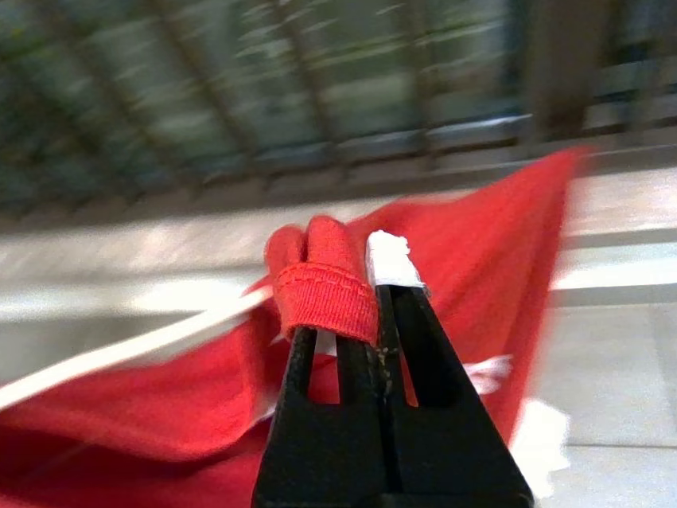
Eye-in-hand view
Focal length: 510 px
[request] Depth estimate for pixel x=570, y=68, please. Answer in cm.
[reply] 57.6
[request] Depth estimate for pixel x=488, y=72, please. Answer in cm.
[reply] 65.4
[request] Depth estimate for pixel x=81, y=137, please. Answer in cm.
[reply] 77.3
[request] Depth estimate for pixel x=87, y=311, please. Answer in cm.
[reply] 116.3
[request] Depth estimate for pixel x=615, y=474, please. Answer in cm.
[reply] 79.6
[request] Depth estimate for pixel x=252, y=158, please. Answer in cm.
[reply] 75.4
